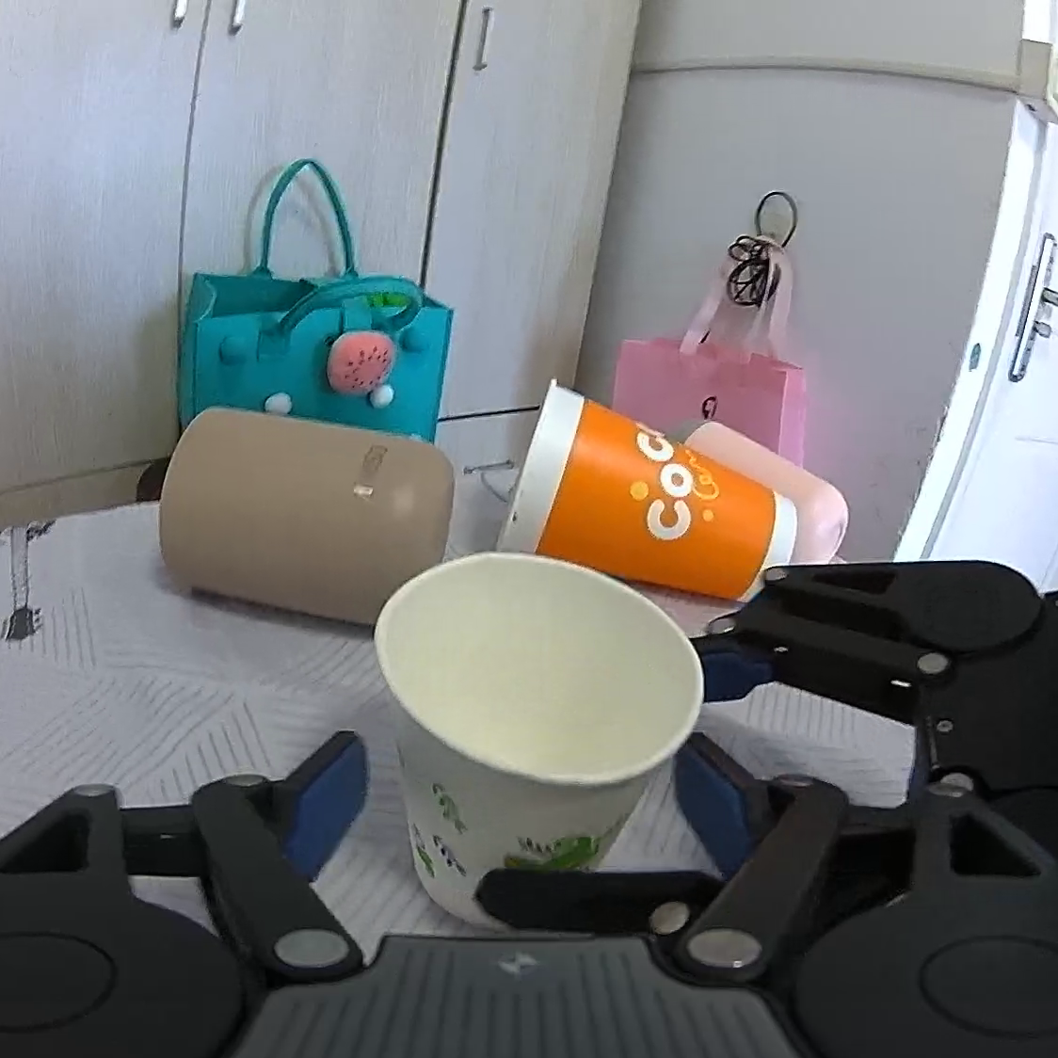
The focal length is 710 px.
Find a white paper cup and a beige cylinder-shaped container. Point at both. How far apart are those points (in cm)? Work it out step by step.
White paper cup: at (543, 685), depth ≈ 17.9 cm
Beige cylinder-shaped container: at (303, 516), depth ≈ 23.8 cm
Offset in the image plane ≈ 9.5 cm
Depth offset = 23.8 - 17.9 = 5.9 cm
Total distance = sqrt(offset in the image plane^2 + depth offset^2) = sqrt(9.5^2 + 5.9^2) = 11.2 cm
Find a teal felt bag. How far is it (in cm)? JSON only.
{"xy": [344, 350], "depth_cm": 66.8}
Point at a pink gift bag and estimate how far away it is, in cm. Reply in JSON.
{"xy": [737, 384], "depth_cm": 88.2}
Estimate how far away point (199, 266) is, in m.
0.718
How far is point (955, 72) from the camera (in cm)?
55.5
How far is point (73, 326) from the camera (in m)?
0.651
